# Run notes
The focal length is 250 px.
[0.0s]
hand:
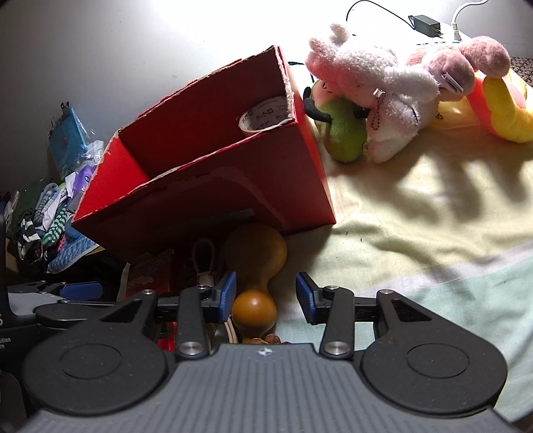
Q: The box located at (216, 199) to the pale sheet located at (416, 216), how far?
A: The Euclidean distance from the box located at (216, 199) to the pale sheet located at (416, 216) measures 0.191 m.
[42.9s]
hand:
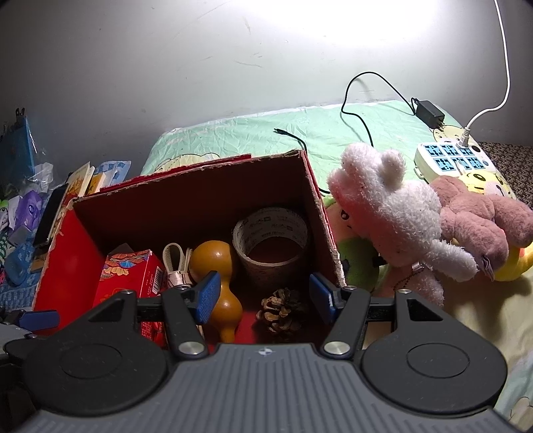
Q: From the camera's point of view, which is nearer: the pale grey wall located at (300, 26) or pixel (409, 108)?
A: Depth-wise, of the pale grey wall located at (300, 26) and pixel (409, 108), the nearer is the pale grey wall located at (300, 26).
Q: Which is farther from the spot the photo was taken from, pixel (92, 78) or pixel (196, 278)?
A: Of pixel (92, 78) and pixel (196, 278), the camera is farther from pixel (92, 78).
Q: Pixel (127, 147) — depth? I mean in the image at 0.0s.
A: Pixel (127, 147) has a depth from the camera of 0.371 m.
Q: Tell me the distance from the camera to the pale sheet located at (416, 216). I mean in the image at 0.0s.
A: The distance between the lens and the pale sheet located at (416, 216) is 0.214 m.
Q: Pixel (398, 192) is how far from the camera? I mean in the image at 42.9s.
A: The camera sees pixel (398, 192) at a depth of 0.191 m.
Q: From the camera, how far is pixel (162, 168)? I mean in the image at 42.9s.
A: Seen from the camera, pixel (162, 168) lies at a depth of 0.486 m.
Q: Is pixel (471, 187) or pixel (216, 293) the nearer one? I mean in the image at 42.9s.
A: From the camera's viewpoint, the closer of pixel (471, 187) and pixel (216, 293) is pixel (216, 293).
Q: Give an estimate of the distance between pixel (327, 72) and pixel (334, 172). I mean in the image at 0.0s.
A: The distance from pixel (327, 72) to pixel (334, 172) is 0.117 m.
